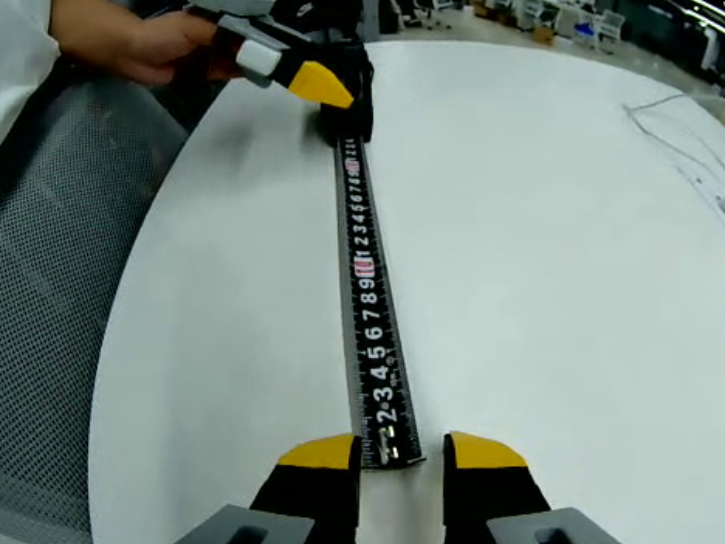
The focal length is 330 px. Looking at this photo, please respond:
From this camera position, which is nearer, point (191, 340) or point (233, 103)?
point (191, 340)

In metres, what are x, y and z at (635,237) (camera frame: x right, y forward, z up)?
(0.206, 0.185, 0.027)

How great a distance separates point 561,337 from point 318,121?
0.925ft

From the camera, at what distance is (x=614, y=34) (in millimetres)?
2276

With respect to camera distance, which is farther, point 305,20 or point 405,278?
point 305,20

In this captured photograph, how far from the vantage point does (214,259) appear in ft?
0.66

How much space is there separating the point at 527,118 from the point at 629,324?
9.65 inches

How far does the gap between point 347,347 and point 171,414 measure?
10.4 centimetres

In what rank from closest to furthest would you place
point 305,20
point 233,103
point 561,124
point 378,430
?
1. point 378,430
2. point 561,124
3. point 233,103
4. point 305,20

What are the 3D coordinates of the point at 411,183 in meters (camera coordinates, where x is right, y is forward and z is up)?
(0.034, 0.229, 0.064)

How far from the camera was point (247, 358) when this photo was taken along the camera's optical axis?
159 millimetres

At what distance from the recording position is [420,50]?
0.45 meters

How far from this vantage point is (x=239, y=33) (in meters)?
0.18

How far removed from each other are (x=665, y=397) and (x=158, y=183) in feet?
1.52

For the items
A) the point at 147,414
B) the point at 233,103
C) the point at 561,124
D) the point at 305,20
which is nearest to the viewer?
the point at 147,414

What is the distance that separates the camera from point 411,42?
1.571ft

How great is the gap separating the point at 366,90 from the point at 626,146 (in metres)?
0.30

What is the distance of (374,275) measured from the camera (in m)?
0.17

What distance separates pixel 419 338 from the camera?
6.22 inches

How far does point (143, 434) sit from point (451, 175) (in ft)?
0.87

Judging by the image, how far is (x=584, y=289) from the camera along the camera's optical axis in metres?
0.17

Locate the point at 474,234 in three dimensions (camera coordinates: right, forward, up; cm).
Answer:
(7.0, 19.6, 2.3)

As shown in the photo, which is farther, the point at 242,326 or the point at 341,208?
the point at 341,208
